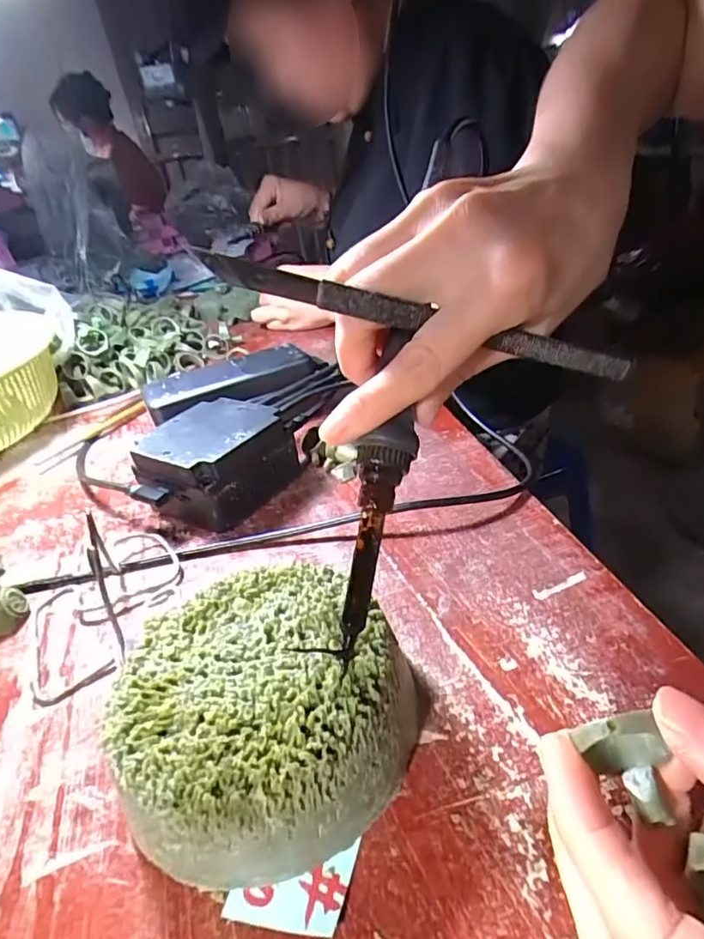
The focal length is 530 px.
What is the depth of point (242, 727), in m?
0.178
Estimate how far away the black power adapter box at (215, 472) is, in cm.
35.0
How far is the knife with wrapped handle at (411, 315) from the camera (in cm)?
18.3
